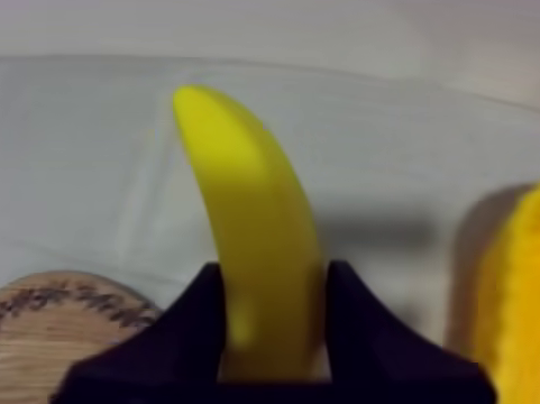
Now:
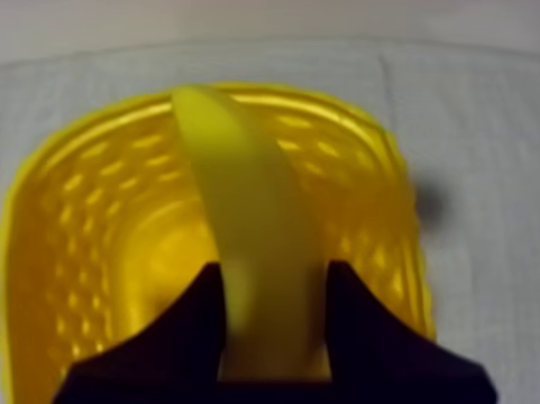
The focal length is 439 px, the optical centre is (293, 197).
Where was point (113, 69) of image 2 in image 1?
[463, 113]
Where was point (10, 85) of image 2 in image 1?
[353, 97]
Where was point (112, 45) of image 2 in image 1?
[462, 91]
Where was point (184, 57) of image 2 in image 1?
[521, 121]
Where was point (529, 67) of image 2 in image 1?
out of view
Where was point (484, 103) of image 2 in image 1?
out of view
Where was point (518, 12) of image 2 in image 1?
out of view
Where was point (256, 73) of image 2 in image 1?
out of view
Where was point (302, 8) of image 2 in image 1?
out of view
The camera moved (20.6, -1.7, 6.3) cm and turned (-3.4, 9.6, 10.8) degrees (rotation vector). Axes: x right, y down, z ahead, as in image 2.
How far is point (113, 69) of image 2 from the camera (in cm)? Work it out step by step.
Same point in image 1: (463, 113)
Lens distortion: too large to triangulate
Depth ≈ 30.5 cm
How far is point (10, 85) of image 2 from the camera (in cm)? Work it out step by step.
Same point in image 1: (353, 97)
Lens distortion: too large to triangulate
Depth ≈ 29.9 cm
